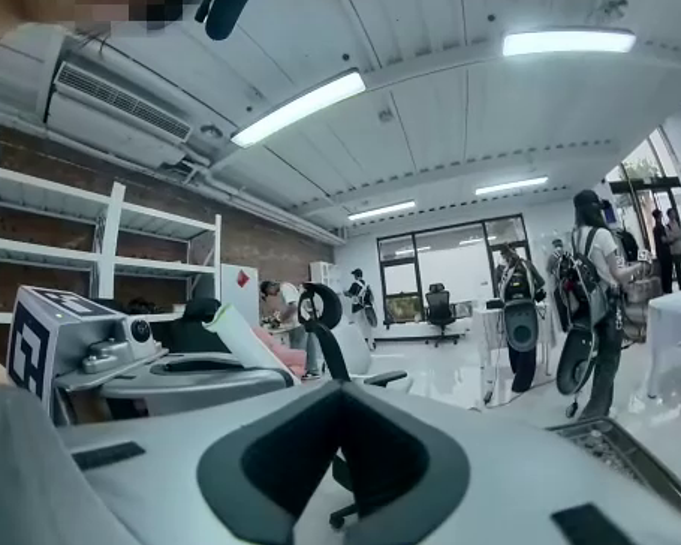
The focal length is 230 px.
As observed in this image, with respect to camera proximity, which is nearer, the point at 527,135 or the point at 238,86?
the point at 238,86

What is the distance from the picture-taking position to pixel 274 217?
10.329 ft

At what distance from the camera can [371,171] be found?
2.801 meters

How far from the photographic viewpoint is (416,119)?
1849mm

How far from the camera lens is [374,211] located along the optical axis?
334.1 cm

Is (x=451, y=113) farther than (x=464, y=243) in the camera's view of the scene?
No

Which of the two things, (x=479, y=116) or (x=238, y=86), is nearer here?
(x=238, y=86)

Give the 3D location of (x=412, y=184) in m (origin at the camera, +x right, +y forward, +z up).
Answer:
(0.978, 2.870, 1.193)

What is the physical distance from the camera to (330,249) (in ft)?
14.470

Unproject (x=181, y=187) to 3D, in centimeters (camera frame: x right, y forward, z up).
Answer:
(-174.6, 210.1, 91.7)

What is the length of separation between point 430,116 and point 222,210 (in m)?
2.572

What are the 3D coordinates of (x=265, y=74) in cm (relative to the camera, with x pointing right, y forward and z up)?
(-55.6, 128.3, 144.6)

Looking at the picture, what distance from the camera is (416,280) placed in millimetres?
3816

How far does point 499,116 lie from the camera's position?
5.598ft

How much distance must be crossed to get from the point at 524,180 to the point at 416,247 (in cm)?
202.3

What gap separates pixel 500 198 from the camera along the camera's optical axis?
3455 mm

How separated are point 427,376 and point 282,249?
8.983ft

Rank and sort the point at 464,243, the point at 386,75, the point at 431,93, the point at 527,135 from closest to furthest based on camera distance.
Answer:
the point at 386,75, the point at 431,93, the point at 527,135, the point at 464,243

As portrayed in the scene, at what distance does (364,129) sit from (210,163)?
162.8cm

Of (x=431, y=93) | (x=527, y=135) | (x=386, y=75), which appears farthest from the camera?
(x=527, y=135)

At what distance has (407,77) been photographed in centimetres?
119.6

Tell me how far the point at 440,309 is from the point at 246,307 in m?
3.041

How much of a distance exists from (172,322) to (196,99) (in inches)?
69.54
